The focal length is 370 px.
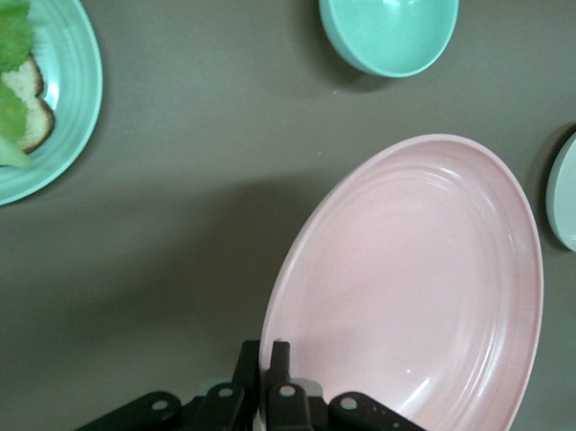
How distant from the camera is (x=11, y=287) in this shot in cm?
29.2

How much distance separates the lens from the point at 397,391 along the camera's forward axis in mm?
193

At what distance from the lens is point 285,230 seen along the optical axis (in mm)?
373

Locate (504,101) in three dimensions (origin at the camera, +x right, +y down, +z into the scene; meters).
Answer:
(0.268, -0.141, 0.457)

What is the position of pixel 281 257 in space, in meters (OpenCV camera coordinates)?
(-0.006, 0.043, 0.377)

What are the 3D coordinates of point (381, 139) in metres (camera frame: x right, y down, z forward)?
(0.100, -0.082, 0.399)

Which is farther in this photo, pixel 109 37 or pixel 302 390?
pixel 109 37

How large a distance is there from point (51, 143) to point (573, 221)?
2.143 feet

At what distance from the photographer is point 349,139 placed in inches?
15.12

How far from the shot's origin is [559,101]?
49.5 centimetres

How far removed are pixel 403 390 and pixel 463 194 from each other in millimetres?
108

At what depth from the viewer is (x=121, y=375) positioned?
0.34 meters

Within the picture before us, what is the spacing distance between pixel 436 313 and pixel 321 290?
77 millimetres

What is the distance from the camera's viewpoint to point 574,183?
52.2 centimetres

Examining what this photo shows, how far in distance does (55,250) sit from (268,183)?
0.19 meters

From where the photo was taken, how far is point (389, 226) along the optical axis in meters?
0.18

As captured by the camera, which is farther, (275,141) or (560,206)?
(560,206)

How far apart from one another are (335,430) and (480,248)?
0.14 m

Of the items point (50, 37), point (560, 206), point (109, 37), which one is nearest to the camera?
point (50, 37)

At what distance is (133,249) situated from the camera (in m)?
0.32

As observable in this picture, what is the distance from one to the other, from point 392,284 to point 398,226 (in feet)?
0.09

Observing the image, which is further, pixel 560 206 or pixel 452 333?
pixel 560 206

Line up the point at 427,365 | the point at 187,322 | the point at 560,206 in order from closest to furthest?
the point at 427,365 < the point at 187,322 < the point at 560,206
